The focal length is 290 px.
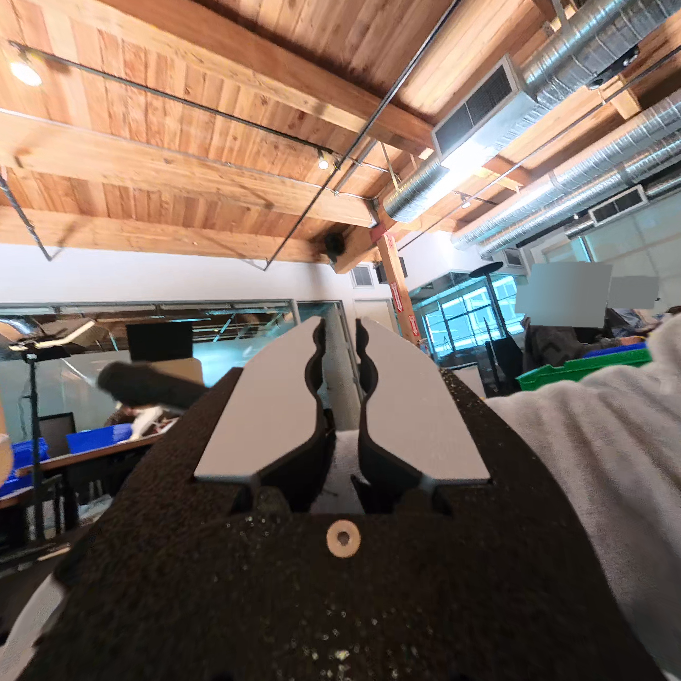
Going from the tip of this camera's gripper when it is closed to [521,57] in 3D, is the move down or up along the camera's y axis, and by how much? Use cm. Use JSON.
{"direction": "up", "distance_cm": 260.3}

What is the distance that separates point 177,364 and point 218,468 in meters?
1.712

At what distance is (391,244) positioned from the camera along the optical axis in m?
4.225

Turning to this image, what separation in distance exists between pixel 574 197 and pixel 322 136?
3.922 m

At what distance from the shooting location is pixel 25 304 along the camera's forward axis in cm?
292.0

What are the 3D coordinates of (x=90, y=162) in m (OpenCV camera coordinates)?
(-2.078, -1.475, 2.373)

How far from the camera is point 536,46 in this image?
2569 millimetres

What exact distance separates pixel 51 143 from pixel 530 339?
12.610ft

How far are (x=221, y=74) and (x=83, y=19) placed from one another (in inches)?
27.38

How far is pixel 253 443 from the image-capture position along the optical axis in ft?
0.229

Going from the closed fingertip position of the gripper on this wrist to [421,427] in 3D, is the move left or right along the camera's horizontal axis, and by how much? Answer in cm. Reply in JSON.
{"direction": "right", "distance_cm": 2.1}

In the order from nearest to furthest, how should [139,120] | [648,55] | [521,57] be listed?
1. [139,120]
2. [521,57]
3. [648,55]

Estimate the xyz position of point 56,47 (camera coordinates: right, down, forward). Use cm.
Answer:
(-185.3, -191.6, 186.7)

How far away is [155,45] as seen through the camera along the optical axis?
1690 millimetres

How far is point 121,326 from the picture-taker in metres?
3.639

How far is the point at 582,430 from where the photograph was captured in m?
0.155

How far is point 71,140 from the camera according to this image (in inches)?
91.65

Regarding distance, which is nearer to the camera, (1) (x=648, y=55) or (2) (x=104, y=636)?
(2) (x=104, y=636)

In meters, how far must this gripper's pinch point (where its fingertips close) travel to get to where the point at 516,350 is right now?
2.531

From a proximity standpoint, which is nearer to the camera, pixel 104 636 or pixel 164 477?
pixel 104 636

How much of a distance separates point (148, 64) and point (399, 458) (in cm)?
317.5

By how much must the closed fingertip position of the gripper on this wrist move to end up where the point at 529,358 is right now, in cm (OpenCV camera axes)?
(120.4, 12.4, 167.5)

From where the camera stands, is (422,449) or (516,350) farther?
(516,350)

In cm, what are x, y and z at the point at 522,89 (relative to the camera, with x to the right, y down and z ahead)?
(125.3, -172.9, 196.5)

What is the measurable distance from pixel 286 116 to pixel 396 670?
344.3 centimetres

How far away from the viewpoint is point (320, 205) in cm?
366.8

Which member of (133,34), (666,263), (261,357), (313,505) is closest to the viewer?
(261,357)
